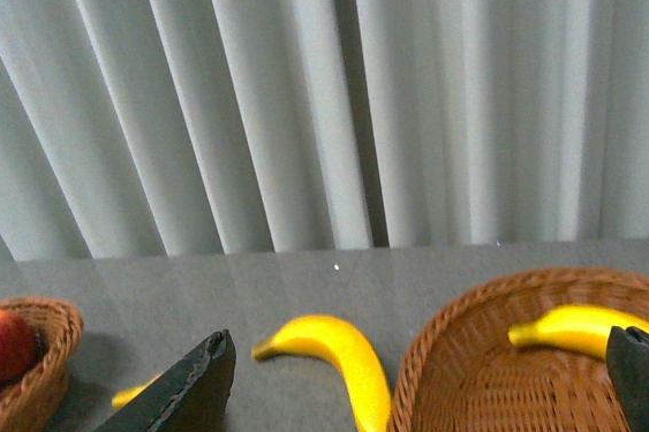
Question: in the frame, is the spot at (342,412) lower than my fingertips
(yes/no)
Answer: Yes.

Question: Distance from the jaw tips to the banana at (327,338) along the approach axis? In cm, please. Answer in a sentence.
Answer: The fingertips would draw level with the banana at (327,338) after a forward move of 23.6cm.

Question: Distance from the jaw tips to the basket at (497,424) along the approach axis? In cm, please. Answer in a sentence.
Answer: The fingertips would draw level with the basket at (497,424) after a forward move of 14.3cm.

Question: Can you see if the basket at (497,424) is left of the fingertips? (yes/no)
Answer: no

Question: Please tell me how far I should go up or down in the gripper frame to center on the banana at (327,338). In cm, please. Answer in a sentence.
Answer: The TCP, moving up or down in the end effector's frame to center on the banana at (327,338), needs to go 21.6cm down.

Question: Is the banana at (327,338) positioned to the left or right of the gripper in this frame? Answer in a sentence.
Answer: From the hand's current position, the banana at (327,338) is to the left.

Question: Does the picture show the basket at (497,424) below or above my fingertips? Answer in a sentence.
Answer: The basket at (497,424) appears below the fingertips in the picture.

